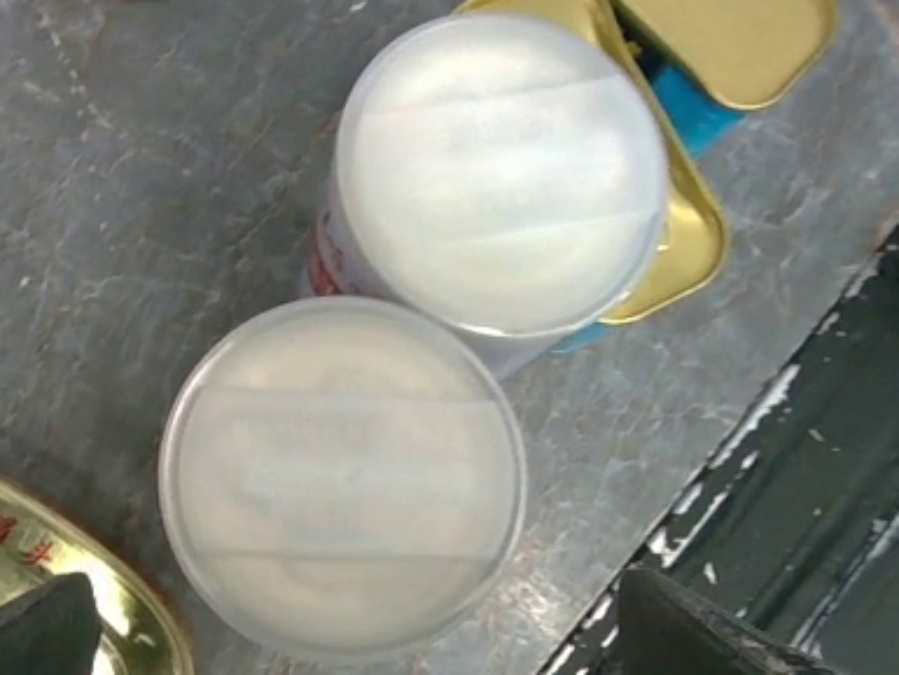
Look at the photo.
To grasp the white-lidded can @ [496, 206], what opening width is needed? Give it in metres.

Probably around 0.064 m.

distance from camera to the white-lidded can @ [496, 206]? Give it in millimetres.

Close to 169 mm.

